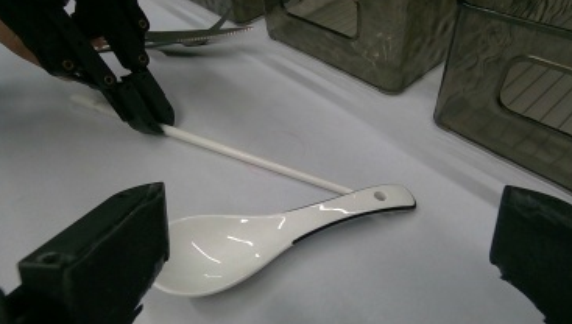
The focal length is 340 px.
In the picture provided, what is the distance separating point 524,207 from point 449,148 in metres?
0.135

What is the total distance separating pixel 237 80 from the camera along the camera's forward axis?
27.7 cm

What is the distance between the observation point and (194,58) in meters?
0.311

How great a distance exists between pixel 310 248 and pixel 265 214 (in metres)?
0.032

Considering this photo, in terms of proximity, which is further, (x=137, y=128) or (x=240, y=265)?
(x=137, y=128)

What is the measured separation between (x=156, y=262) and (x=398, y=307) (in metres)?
0.105

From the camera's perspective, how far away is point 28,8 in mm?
179

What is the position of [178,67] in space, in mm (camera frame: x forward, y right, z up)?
(304, -95, 84)

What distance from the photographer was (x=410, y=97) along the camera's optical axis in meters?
0.233

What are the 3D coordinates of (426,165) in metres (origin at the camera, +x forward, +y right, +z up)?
(0.190, 0.079, -0.002)

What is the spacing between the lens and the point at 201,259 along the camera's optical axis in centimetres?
15.9

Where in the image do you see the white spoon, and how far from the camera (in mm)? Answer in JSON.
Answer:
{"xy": [276, 234], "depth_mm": 161}

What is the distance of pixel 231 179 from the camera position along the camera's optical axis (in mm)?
204

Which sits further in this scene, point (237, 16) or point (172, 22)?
point (172, 22)

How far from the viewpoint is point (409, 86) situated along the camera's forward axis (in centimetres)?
24.2

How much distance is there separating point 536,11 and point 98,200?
324mm

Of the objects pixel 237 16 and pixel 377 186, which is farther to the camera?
pixel 237 16

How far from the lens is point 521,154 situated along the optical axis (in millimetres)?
176
